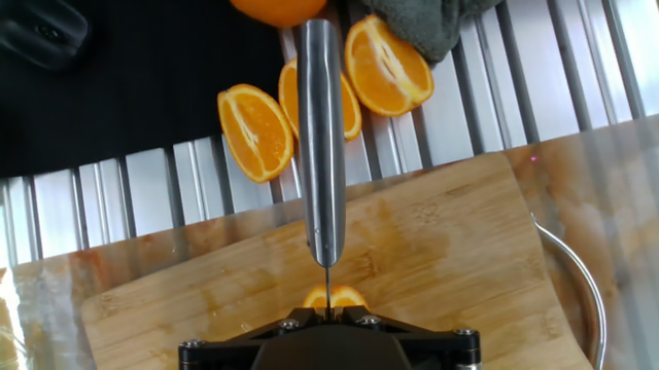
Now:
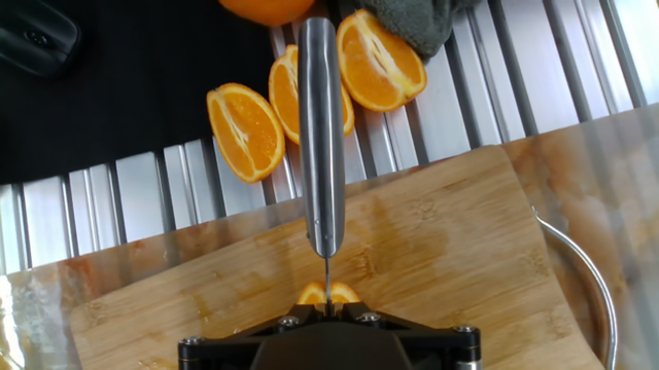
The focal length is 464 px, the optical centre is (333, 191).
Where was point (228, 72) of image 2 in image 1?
[238, 73]
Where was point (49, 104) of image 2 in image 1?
[59, 97]
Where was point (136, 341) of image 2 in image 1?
[146, 333]
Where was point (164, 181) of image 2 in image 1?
[173, 177]
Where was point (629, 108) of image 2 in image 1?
[628, 119]
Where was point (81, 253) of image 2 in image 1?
[91, 245]
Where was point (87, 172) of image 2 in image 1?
[97, 166]
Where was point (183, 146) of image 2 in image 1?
[193, 143]
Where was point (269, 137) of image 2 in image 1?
[278, 138]
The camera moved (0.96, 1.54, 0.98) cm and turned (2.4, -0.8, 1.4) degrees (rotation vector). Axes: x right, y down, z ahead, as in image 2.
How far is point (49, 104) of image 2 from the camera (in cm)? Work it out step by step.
Match in image 1: (59, 97)
Lens distortion: small
Without the rotation = (59, 97) rotated by (-2.4, 0.8, -1.4) degrees = (68, 124)
Disparity in y = 124 − 104 = 20 px
Pixels from centre = 124 − 191 = -67 px
Depth = (focal length × move down − pixels from centre × move ahead) ÷ disparity = (464 × 1.54 − (-67) × 0.98) ÷ 20 = (714.56 − (-65.66)) ÷ 20 = 780.22 ÷ 20 = 39.0 cm
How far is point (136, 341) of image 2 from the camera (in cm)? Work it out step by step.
Match in image 1: (146, 333)
Lens distortion: small
Without the rotation = (146, 333) rotated by (-2.4, 0.8, -1.4) degrees = (155, 358)
Disparity in x = 155 − 136 = 19 px
Pixels from centre = 155 − 333 = -178 px
Depth = (focal length × move right − pixels from centre × move ahead) ÷ disparity = (464 × 0.96 − (-178) × 0.98) ÷ 19 = (445.44 − (-174.44)) ÷ 19 = 619.88 ÷ 19 = 32.6 cm
